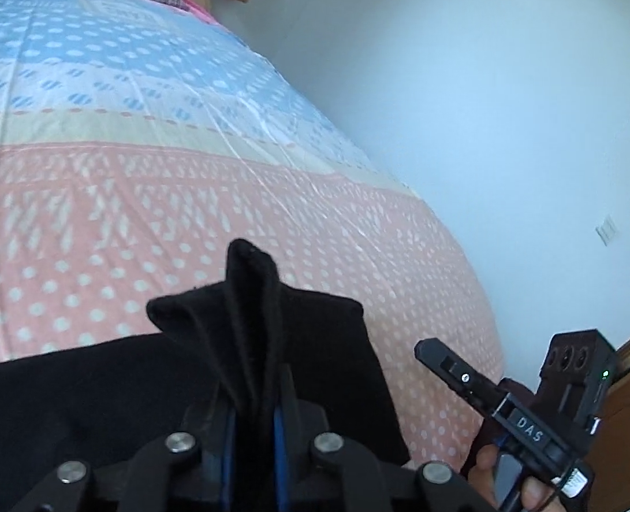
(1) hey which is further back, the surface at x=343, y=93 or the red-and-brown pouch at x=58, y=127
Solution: No red-and-brown pouch visible
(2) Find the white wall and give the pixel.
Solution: x=496, y=93
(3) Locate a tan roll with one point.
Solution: Can't see any tan roll
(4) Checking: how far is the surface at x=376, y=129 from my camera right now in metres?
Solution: Around 1.7 m
